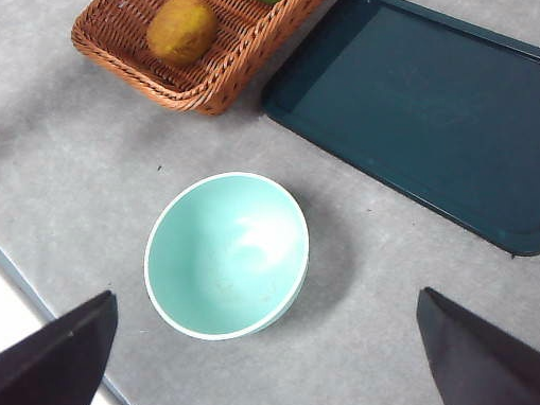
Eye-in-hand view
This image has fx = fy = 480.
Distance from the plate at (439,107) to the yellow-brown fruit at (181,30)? approximately 241 mm
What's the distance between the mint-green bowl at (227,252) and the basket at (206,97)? approximately 128 mm
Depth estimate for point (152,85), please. approximately 407 mm
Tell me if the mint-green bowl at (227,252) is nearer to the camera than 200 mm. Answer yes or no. no
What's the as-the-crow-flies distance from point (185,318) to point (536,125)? approximately 297 mm
